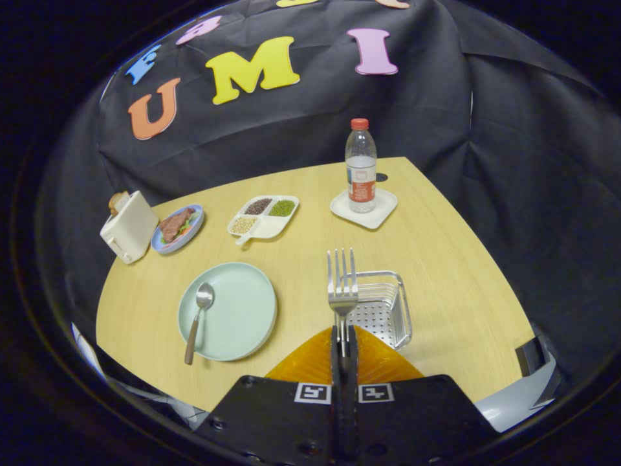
the point at (258,326) observed depth:
28.8 centimetres
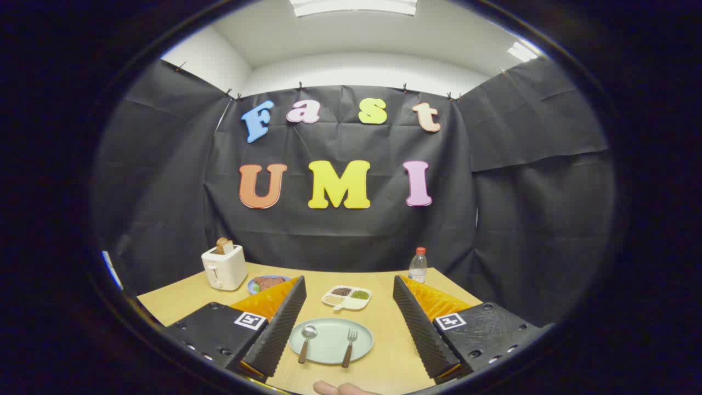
the white toaster at (224,266) observed depth:
44.5 centimetres
